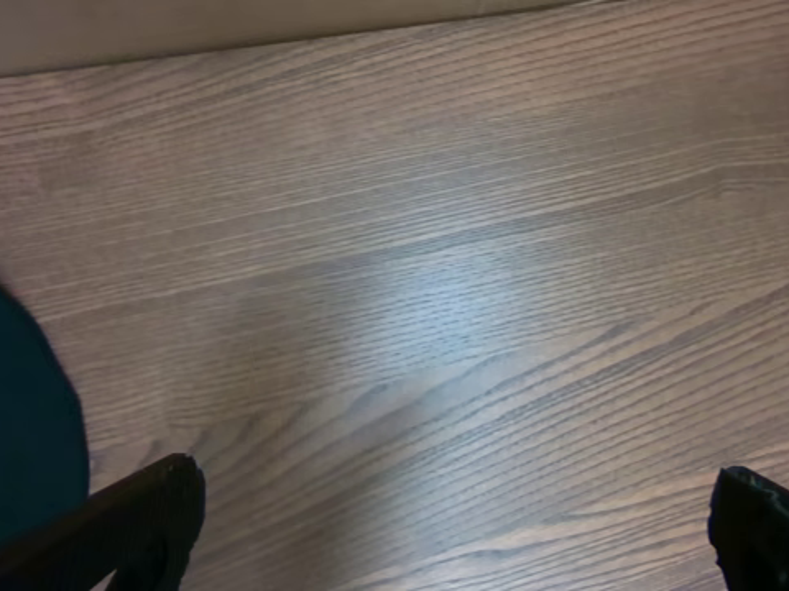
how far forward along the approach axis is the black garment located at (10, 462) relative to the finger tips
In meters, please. 0.167
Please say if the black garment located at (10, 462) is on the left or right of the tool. left
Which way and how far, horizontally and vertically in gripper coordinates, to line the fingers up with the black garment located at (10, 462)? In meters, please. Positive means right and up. (-0.267, -0.155)
